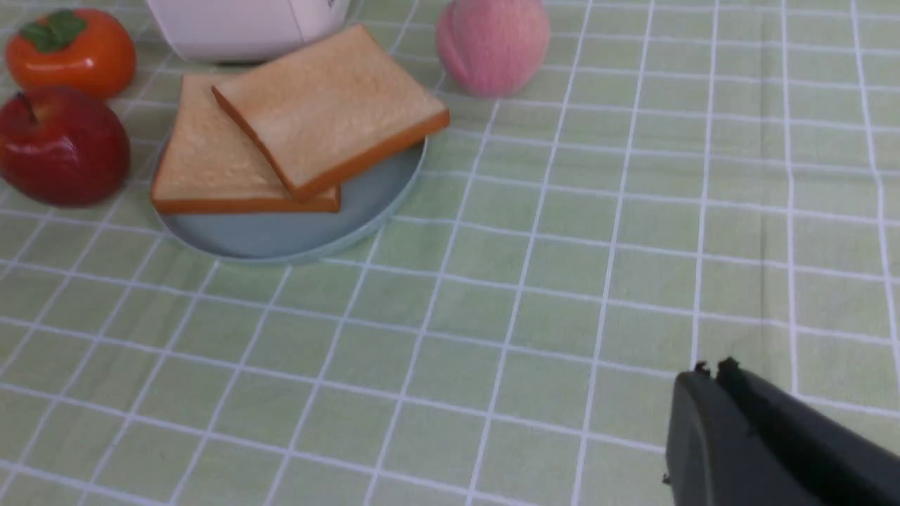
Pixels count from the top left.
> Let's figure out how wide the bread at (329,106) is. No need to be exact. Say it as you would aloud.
eleven centimetres
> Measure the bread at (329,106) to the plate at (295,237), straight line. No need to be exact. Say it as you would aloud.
nine centimetres
